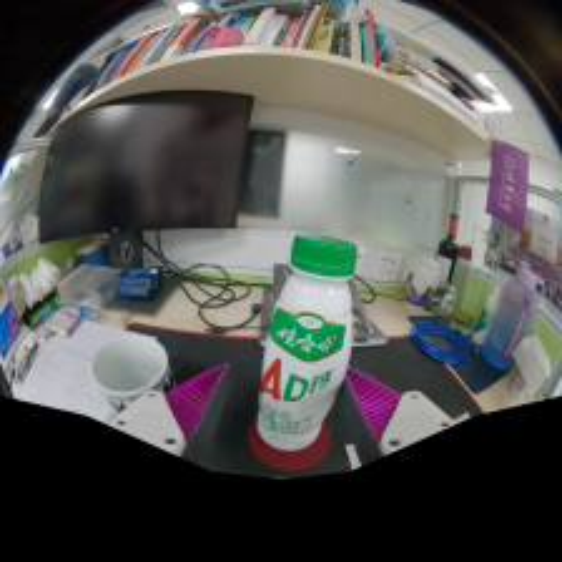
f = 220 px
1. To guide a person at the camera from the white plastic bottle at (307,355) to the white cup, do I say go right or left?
left
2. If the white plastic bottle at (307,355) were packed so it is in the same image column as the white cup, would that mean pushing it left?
yes
